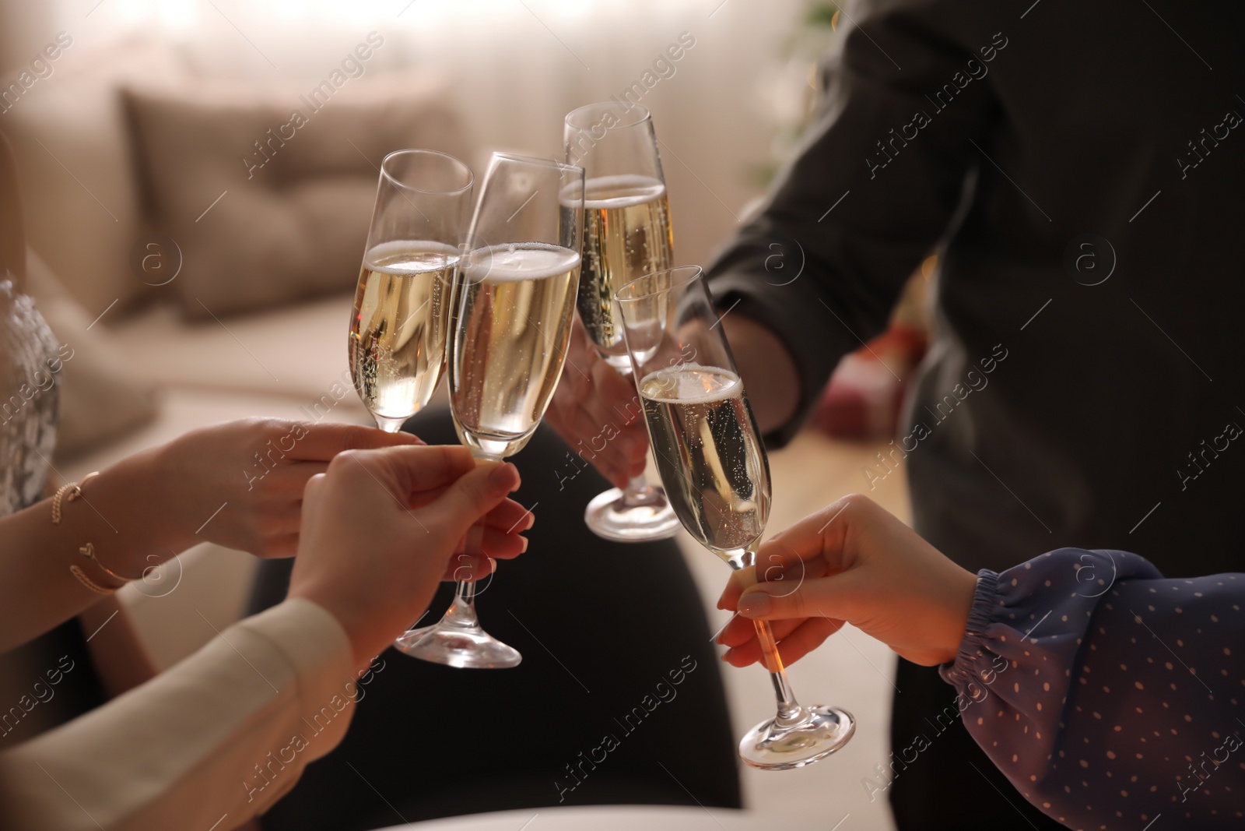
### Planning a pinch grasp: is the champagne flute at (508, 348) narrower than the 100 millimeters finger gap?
yes

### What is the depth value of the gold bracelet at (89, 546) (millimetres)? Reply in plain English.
Close to 745 millimeters.

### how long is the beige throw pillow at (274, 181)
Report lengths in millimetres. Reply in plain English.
405 millimeters.

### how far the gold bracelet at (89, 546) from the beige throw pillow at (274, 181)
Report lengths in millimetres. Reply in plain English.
Best guess: 1353 millimeters.

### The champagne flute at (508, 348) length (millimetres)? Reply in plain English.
It's 226 millimeters long.

